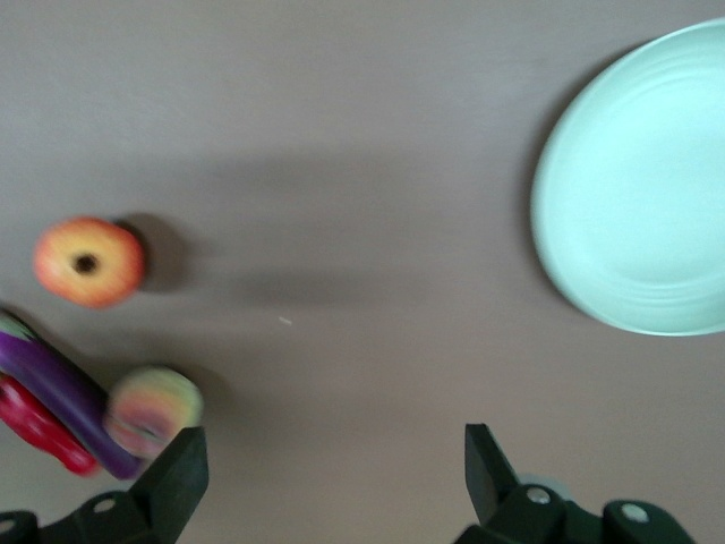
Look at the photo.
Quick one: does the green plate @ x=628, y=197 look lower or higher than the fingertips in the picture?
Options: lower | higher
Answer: higher
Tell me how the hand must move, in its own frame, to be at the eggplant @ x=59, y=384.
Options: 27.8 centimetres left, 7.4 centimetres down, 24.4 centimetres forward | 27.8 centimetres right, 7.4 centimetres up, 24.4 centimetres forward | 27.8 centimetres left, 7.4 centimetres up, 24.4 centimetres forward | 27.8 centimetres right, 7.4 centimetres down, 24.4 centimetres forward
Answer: 27.8 centimetres left, 7.4 centimetres down, 24.4 centimetres forward
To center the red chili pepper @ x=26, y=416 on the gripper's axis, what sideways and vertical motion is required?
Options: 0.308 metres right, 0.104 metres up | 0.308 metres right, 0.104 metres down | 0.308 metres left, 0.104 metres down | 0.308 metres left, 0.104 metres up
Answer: 0.308 metres left, 0.104 metres down
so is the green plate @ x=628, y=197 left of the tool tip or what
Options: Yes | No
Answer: No
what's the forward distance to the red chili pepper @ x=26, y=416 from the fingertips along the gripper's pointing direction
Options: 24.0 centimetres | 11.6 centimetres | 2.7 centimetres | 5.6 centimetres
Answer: 24.0 centimetres
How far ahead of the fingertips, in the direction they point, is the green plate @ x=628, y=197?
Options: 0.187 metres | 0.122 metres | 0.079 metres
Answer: 0.187 metres
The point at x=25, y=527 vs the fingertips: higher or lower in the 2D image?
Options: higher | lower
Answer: lower
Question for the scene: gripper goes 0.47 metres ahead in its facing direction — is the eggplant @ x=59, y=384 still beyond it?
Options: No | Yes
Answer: No
